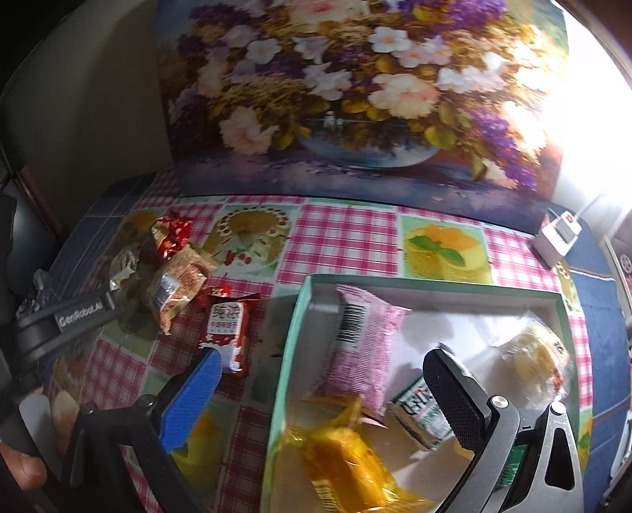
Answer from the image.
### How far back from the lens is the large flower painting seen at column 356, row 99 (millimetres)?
About 218 mm

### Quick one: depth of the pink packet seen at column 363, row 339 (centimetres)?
About 17 cm

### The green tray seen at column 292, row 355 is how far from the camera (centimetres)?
About 18 cm

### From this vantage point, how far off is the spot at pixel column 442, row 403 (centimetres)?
About 8 cm

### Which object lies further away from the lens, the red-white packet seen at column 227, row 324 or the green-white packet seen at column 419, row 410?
The red-white packet

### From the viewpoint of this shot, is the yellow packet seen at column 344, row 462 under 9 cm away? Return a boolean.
False

